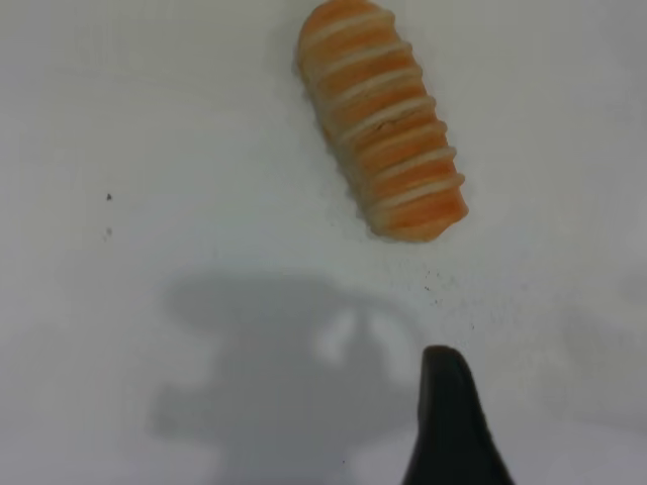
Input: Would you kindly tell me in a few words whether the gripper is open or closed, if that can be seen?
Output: Unclear; only one dark finger is visible.
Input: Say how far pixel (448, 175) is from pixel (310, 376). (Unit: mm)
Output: 132 millimetres
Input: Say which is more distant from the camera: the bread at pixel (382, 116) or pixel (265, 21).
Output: pixel (265, 21)
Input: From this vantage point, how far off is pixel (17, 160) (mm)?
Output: 339 millimetres
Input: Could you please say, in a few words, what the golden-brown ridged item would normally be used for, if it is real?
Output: Eating, as a baked snack.
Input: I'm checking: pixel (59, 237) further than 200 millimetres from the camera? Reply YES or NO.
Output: YES
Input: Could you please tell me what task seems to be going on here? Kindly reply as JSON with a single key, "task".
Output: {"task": "reaching toward a bread-like item on a pale surface, possibly to pick it up"}
